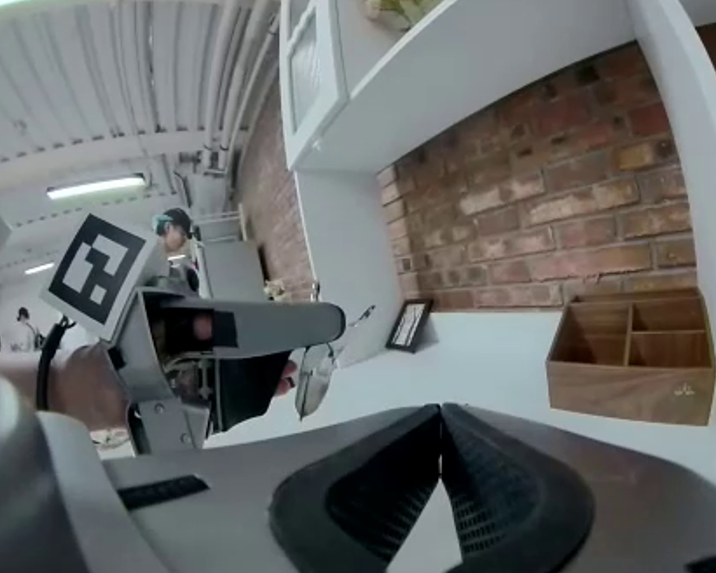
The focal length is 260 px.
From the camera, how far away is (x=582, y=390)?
224mm

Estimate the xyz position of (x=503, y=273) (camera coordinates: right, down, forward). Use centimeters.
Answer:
(32.9, -2.9, 53.8)

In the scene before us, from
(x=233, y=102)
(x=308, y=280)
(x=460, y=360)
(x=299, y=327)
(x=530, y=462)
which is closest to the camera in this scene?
(x=530, y=462)

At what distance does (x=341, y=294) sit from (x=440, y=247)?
29.6 centimetres

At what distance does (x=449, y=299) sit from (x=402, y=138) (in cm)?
44.1

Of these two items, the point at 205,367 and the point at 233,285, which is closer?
the point at 205,367

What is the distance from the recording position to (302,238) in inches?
63.81

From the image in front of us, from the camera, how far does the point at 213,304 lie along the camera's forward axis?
14.9 centimetres

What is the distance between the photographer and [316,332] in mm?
176

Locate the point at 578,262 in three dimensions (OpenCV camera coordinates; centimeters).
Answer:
(41.1, -4.3, 38.1)

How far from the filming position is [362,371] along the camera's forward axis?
631 mm

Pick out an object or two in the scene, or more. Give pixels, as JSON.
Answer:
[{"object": "glasses", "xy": [309, 376]}]

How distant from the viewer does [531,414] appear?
27.3 cm

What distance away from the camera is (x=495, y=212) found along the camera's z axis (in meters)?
0.522

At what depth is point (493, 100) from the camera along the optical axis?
39.3 centimetres

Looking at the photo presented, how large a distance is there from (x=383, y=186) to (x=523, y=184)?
49.7 centimetres

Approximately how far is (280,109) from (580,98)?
184.7cm
